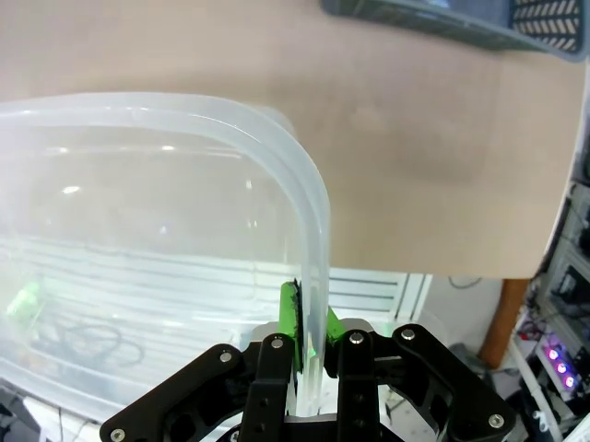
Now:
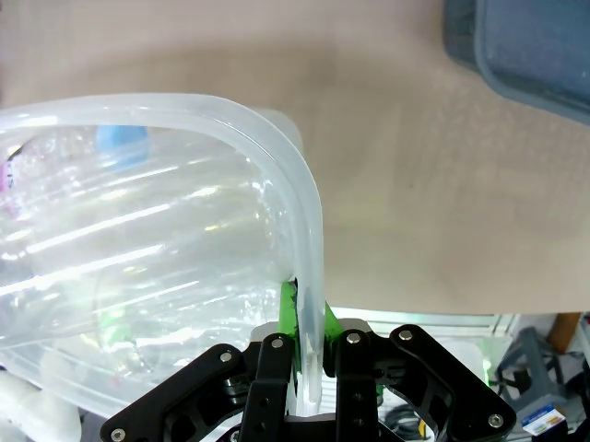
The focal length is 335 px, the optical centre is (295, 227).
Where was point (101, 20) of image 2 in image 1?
out of view
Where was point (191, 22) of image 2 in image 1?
out of view
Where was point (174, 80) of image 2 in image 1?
[80, 31]
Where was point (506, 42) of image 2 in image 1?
out of view
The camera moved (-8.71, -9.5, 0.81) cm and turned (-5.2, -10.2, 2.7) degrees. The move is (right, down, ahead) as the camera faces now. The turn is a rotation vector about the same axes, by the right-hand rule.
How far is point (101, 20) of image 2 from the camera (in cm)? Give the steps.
In image 1: out of view, so can't triangulate
Depth by eye ≈ 25.7 cm
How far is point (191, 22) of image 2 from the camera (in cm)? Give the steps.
In image 1: out of view, so can't triangulate
Depth by eye ≈ 25.1 cm
